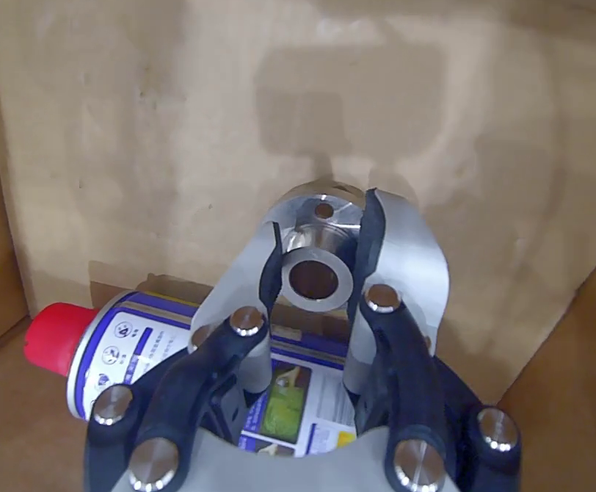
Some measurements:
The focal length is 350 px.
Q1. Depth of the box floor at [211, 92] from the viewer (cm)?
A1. 13.7 centimeters

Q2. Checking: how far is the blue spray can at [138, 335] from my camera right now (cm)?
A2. 14.8 centimeters

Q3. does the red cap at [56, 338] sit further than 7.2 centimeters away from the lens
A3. Yep

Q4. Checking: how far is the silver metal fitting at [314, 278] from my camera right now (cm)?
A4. 13.3 centimeters

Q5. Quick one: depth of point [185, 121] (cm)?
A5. 14.5 centimeters

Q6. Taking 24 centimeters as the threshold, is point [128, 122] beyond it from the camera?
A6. Nope

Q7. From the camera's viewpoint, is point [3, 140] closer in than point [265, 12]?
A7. Nope

